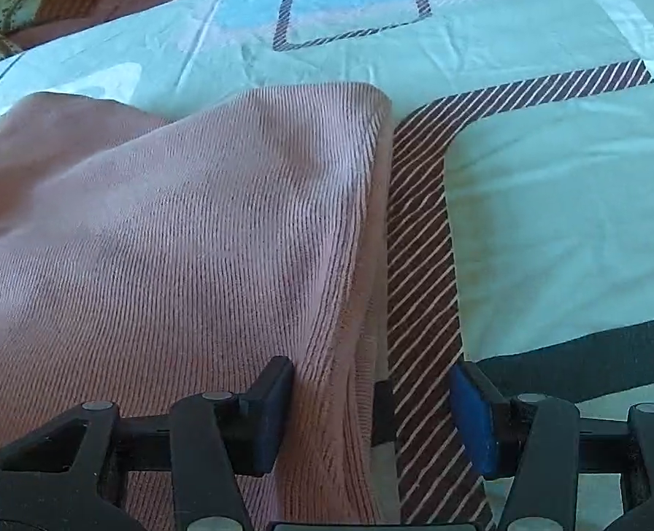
For this image, determine the depth of the garment at (156, 249).
1) 0.079 m 2) 0.038 m 3) 0.162 m 4) 0.019 m
3

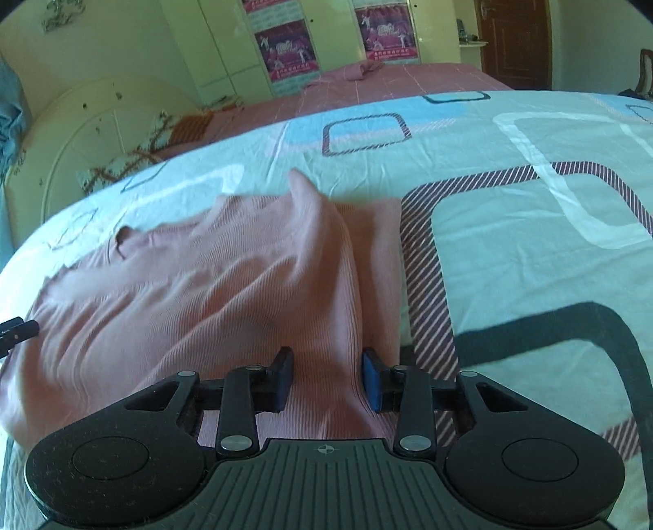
For this image, determine the depth of the point at (437, 146).
1) 0.808 m 2) 0.282 m 3) 0.477 m
2

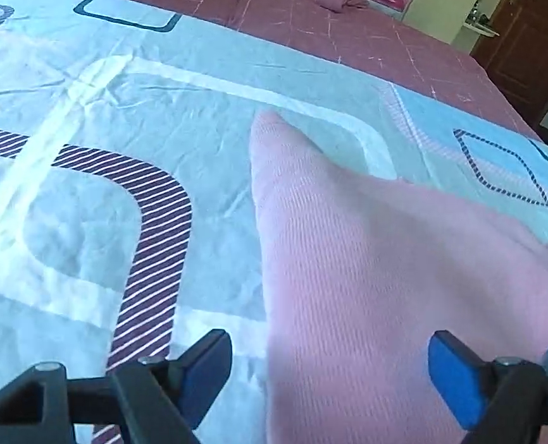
For this image, determine the depth of the point at (511, 88).
1) 20.903 m 2) 5.765 m 3) 3.028 m 4) 10.977 m
3

